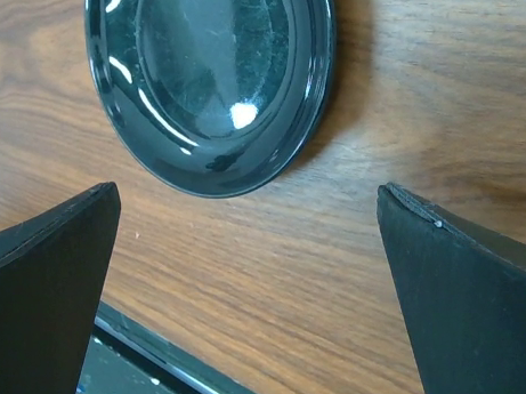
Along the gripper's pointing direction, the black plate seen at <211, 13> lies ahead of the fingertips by 9.9 centimetres.
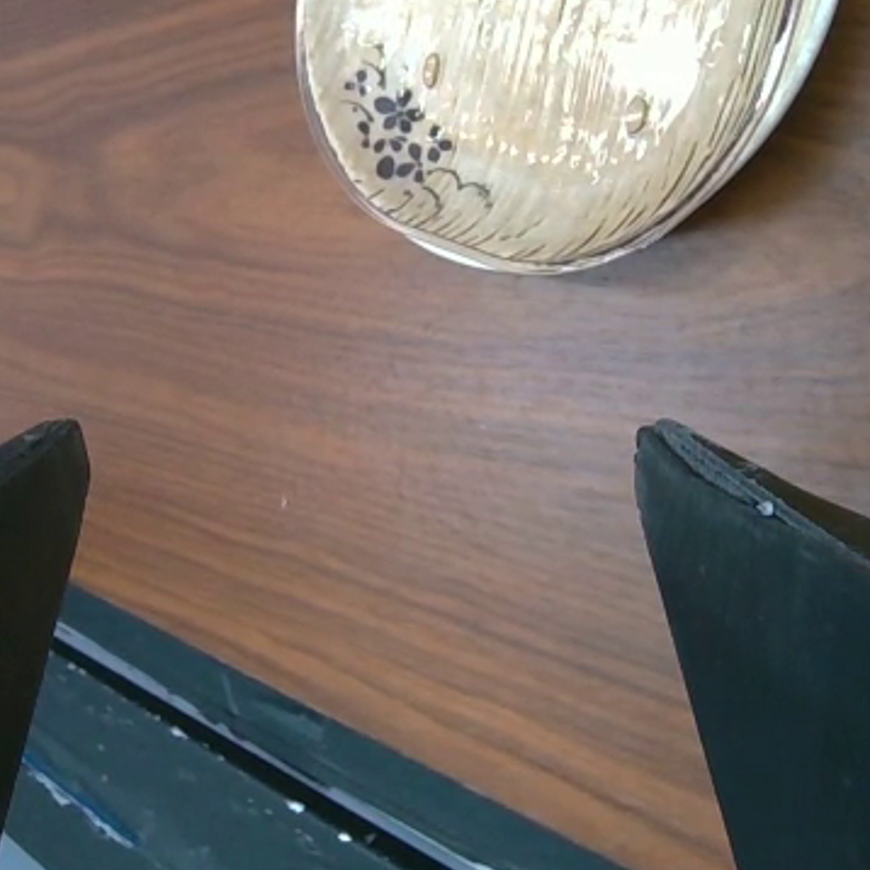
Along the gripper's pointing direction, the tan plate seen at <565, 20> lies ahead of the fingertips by 12.3 centimetres.
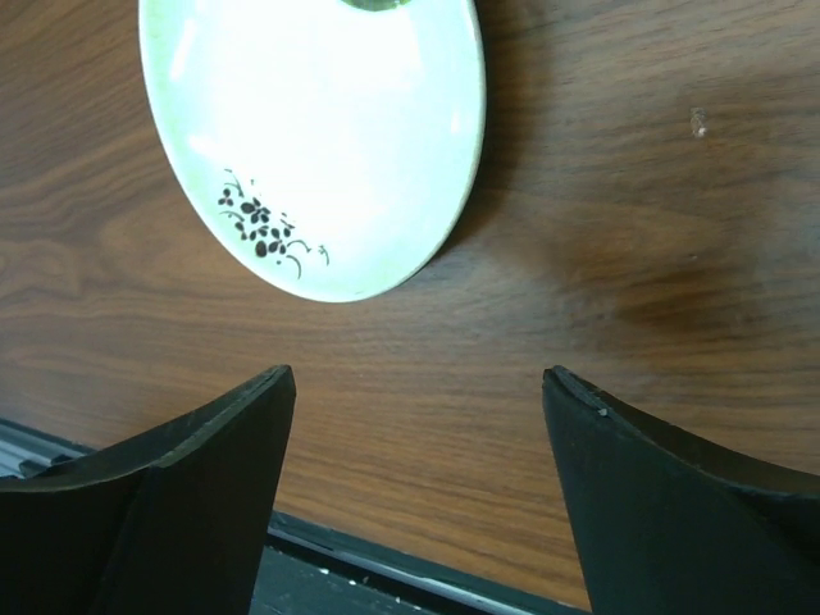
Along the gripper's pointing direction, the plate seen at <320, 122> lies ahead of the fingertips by 9.3 centimetres.
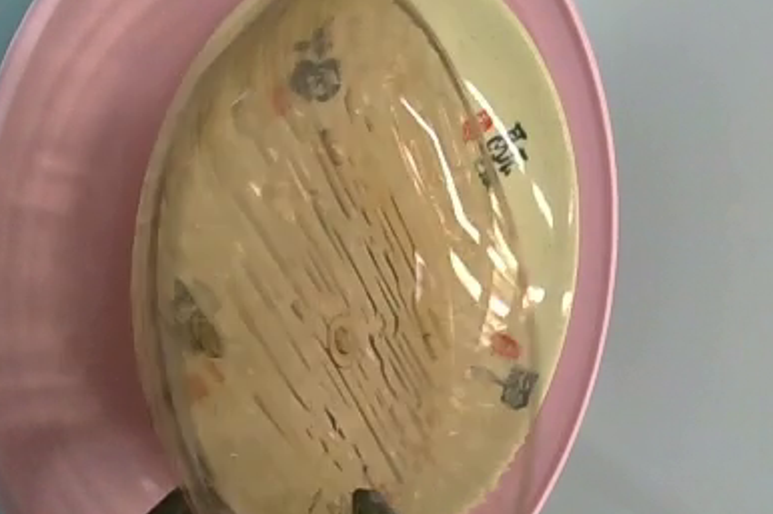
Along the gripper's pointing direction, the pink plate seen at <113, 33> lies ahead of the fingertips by 6.3 centimetres.
